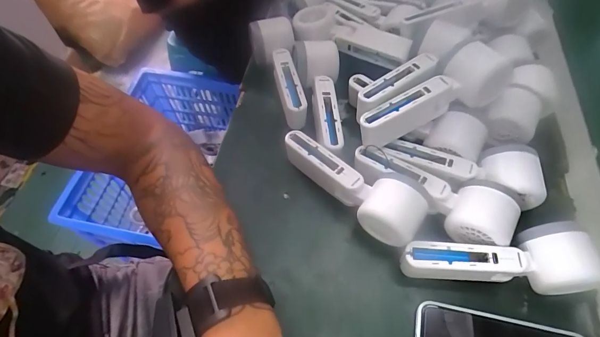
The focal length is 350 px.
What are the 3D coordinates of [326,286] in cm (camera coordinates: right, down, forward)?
(2.6, 11.6, 33.9)

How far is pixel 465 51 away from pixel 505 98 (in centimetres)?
6.8

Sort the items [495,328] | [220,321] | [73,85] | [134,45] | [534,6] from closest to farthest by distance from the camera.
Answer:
[220,321], [73,85], [495,328], [534,6], [134,45]

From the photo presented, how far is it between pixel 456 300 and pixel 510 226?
8.6cm

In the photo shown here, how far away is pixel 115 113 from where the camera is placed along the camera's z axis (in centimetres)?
31.2

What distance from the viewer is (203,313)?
253mm

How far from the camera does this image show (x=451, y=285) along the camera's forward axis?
1.108 feet

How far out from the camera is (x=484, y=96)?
366 mm

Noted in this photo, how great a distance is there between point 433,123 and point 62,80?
0.355m

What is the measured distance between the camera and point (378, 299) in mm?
332

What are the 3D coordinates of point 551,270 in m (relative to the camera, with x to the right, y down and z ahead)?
(0.221, 0.090, 0.304)

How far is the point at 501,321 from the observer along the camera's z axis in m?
0.316

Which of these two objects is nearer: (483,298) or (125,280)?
(483,298)

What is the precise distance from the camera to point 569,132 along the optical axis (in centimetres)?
39.6

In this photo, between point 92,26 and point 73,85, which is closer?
point 73,85

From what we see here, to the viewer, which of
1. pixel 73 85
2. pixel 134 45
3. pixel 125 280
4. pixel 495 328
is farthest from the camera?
pixel 134 45

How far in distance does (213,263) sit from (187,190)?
0.242ft

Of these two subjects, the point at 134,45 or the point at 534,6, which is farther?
the point at 134,45

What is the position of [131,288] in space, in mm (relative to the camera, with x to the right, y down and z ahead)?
(-237, 169, 485)

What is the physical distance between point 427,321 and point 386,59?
1.005 ft

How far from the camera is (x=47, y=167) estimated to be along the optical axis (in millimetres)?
1211

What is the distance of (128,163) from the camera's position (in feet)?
1.044

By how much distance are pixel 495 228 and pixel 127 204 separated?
0.895 meters
